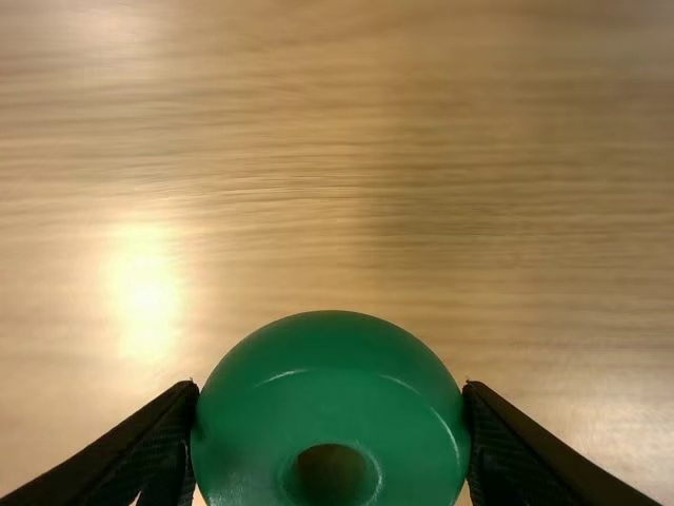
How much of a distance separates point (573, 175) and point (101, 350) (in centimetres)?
22.9

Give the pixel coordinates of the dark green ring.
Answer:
(331,395)

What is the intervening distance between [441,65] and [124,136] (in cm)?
13.5

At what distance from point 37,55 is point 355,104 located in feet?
0.428

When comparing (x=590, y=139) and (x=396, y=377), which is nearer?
(x=396, y=377)

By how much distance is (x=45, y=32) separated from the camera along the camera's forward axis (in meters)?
0.162

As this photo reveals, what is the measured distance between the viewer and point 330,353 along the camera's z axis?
74mm

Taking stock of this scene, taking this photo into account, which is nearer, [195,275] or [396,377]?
[396,377]

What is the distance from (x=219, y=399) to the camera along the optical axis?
7.7cm

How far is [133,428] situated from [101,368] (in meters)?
0.150

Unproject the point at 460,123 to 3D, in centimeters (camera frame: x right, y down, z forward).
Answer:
(5.4, -5.5, 17.0)

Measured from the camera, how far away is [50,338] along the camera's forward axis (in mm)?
192

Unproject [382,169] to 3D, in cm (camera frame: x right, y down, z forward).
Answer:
(2.2, -3.7, 17.4)

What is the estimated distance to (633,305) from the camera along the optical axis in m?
0.189

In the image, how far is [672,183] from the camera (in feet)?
0.578

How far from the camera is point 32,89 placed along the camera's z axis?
0.547ft

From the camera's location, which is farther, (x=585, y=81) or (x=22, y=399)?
(x=22, y=399)

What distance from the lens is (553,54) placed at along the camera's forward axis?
164mm
